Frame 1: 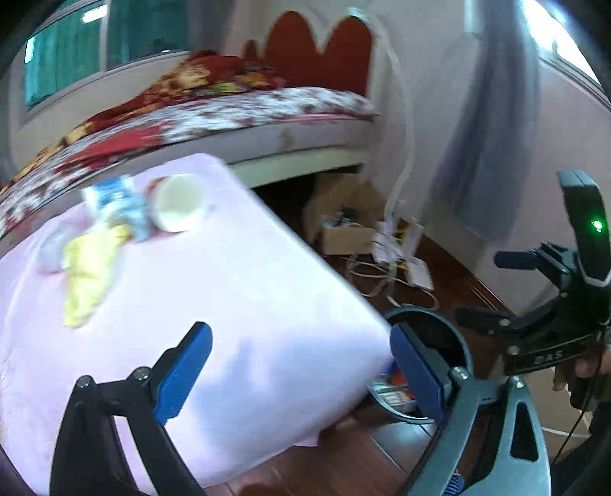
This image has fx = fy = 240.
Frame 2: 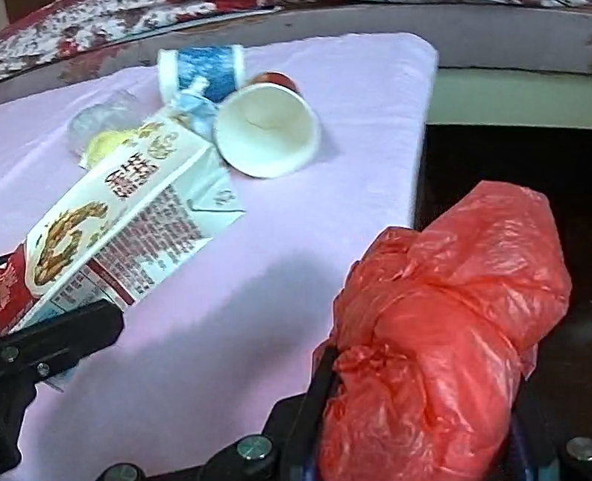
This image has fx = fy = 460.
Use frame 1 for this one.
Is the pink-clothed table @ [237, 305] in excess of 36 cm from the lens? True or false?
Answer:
false
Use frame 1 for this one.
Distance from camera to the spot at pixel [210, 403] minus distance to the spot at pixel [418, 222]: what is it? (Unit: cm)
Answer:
-76.5 cm
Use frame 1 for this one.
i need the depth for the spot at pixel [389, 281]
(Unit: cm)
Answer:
79.3 cm
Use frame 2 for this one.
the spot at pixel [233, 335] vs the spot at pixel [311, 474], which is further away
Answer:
the spot at pixel [233, 335]
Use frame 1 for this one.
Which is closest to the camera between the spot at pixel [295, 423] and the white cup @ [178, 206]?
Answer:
the spot at pixel [295, 423]
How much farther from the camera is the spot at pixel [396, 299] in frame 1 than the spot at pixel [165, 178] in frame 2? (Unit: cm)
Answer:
58.6 cm
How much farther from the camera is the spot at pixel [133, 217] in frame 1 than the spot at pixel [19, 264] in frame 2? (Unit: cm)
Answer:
6.2 cm
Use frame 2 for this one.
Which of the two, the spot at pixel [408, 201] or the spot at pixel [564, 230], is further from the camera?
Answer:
the spot at pixel [564, 230]
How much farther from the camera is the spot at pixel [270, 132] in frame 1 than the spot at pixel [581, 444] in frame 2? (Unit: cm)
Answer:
54.1 cm
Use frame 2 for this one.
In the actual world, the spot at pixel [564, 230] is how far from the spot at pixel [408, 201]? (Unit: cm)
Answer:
68.3 cm
